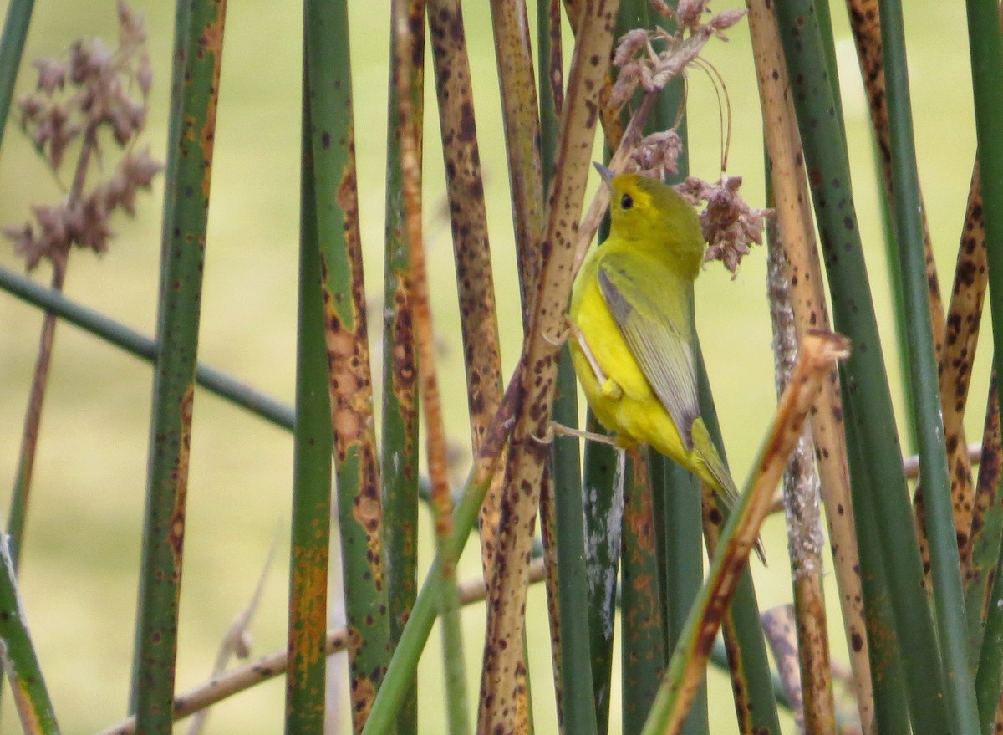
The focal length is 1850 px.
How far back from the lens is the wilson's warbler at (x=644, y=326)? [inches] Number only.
18.8
